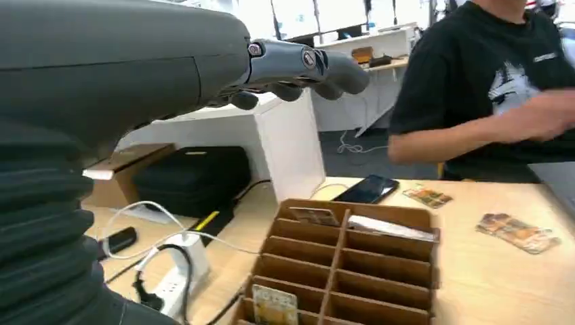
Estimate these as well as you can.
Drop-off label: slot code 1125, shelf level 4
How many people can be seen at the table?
One person
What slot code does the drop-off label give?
The slot code is 1125.
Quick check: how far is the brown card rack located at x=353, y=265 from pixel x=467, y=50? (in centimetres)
around 56.2 cm
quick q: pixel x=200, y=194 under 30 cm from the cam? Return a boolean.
false
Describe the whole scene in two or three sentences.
A dark robot arm with a jointed hand extends from the left over a light wooden table in an indoor workspace. On the table are a brown rack with many slots, some printed cards, a phone, and a white power strip with cables. A person in a black T-shirt is on the right, and there are white furniture and bright windows in the background.
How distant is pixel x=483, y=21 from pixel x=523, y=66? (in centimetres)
around 12.9 cm
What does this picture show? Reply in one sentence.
A dark robotic hand and arm reach over a light wooden table that holds a brown compartmented rack and some cards, with a person in a black T-shirt nearby.
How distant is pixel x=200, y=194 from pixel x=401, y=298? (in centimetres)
around 45.2 cm
